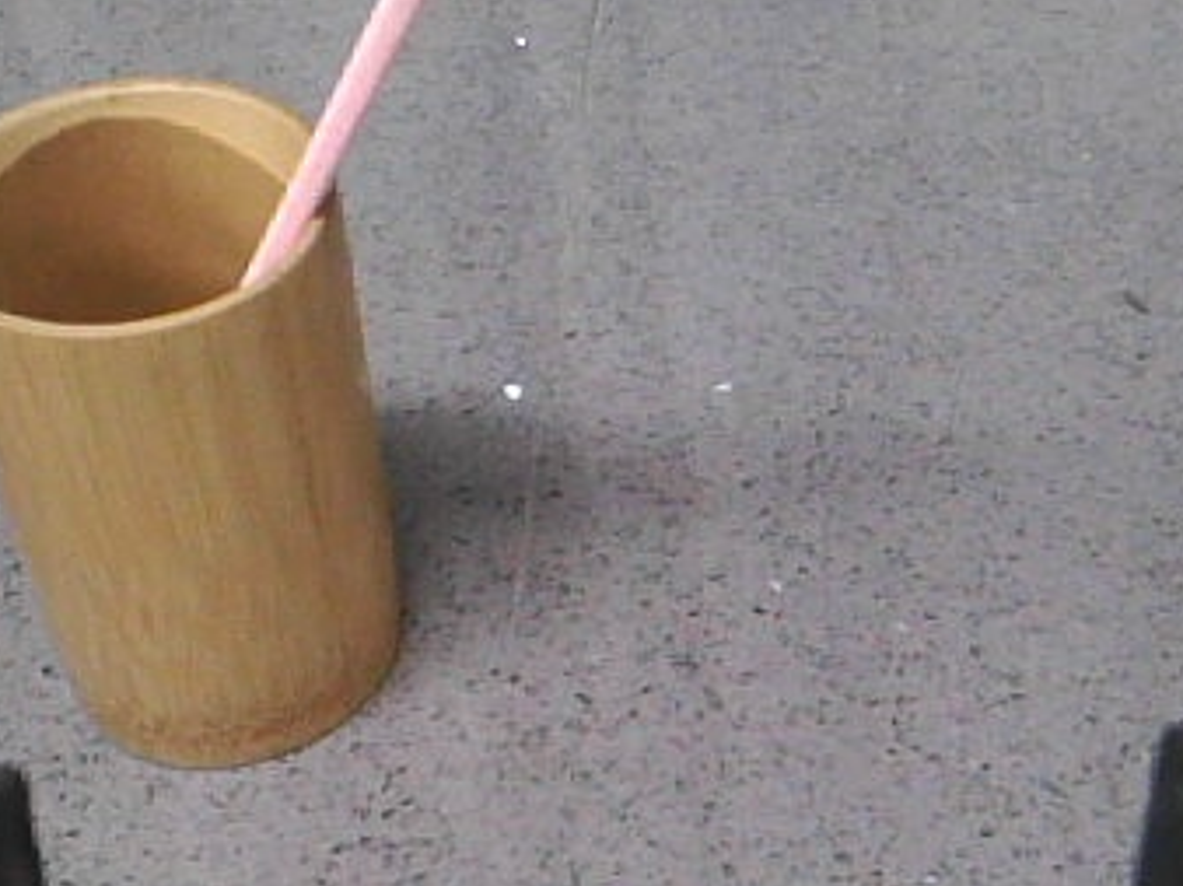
Query: Wider than 1 inch? I mean the bamboo holder seen at (176, 450). It may not be in the frame, in which case answer "NOT_FOUND".
Result: yep
